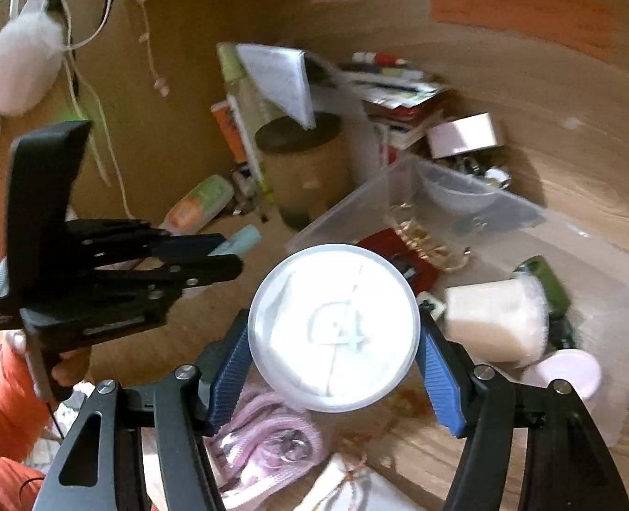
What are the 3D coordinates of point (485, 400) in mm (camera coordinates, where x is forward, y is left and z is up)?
(61, -46, -40)

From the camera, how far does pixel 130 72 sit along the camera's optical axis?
243 mm

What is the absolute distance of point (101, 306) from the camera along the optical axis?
0.359 ft

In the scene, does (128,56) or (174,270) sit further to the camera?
(128,56)

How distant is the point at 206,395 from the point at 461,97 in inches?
14.19

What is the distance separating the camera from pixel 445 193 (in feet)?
0.85

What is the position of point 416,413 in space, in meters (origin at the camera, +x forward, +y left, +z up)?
(0.165, -0.067, -0.108)

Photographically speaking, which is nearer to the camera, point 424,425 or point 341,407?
point 341,407

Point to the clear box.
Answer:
(476,223)

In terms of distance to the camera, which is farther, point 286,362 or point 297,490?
point 297,490

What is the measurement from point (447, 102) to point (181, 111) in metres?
0.34

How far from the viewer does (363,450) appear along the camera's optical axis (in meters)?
0.16

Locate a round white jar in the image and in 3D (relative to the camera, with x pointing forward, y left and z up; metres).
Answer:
[333,328], at (0.101, -0.007, -0.026)

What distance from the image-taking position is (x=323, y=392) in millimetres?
91

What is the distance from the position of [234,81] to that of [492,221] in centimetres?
30.2

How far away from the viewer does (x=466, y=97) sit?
0.26 metres

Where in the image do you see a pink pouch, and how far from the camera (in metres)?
[263, 451], 0.154 metres

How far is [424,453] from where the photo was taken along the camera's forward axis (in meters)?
0.15

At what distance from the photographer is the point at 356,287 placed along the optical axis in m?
0.11

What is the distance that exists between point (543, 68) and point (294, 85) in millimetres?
256
